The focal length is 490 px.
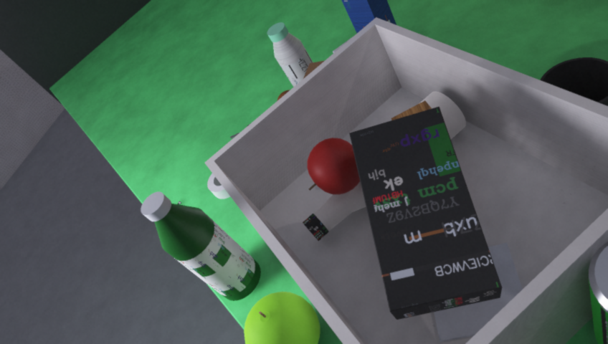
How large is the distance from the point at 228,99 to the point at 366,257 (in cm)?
48.1

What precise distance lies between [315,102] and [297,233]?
176 mm

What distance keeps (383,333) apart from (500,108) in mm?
275

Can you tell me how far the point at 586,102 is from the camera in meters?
0.43

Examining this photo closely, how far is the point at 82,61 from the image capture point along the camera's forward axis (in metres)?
1.42

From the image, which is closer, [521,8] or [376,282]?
[376,282]

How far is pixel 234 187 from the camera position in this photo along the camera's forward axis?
57.4 centimetres

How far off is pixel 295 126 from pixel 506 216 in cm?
28.9

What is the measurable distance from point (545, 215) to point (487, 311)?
0.399 feet

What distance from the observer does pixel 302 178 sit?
2.306ft

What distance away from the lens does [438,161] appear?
0.46m

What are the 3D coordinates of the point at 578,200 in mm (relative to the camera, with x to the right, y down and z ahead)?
(281, 29, 501)

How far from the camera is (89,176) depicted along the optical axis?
236.3 centimetres

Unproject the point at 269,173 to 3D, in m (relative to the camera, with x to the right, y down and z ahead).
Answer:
(-0.047, 0.002, 0.680)

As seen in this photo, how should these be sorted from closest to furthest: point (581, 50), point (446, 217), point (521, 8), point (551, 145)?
point (446, 217), point (551, 145), point (581, 50), point (521, 8)

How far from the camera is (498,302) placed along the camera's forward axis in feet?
1.55

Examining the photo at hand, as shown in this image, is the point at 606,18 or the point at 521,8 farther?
the point at 521,8

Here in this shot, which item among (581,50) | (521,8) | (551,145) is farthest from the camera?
(521,8)

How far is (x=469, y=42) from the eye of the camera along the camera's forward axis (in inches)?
28.55

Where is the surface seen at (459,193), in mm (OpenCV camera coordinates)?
(139, 19, 435)

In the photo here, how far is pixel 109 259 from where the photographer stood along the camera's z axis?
74.80 inches

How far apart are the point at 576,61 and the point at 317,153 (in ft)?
0.96

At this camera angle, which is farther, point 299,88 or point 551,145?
point 299,88
